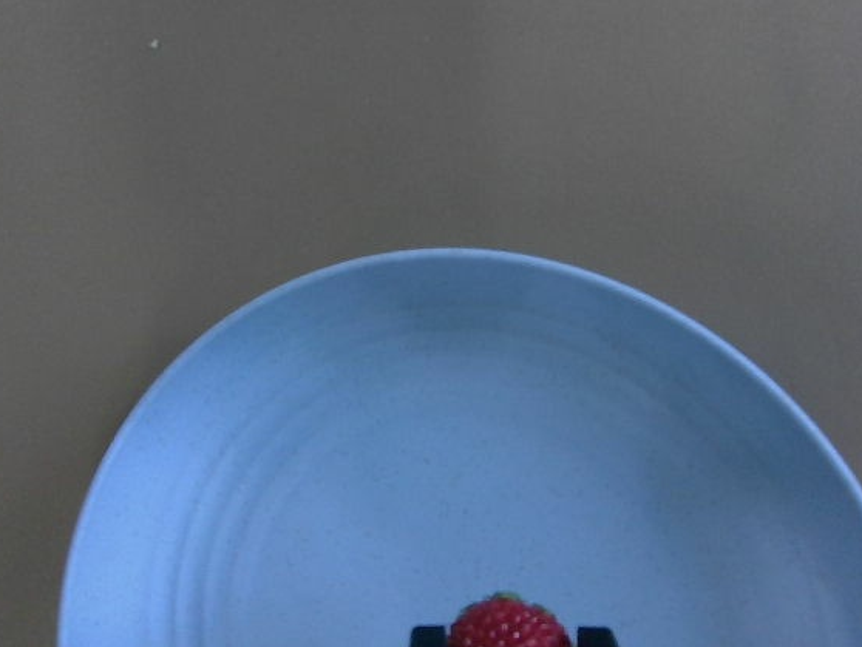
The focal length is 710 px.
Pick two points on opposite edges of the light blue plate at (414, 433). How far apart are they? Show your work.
Real size ≈ 18.4 cm
Edges: (110, 450), (831, 450)
Apparent size = 831 − 110 = 721 px
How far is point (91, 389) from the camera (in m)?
0.24
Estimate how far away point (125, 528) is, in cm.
19.9
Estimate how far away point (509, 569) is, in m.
0.20
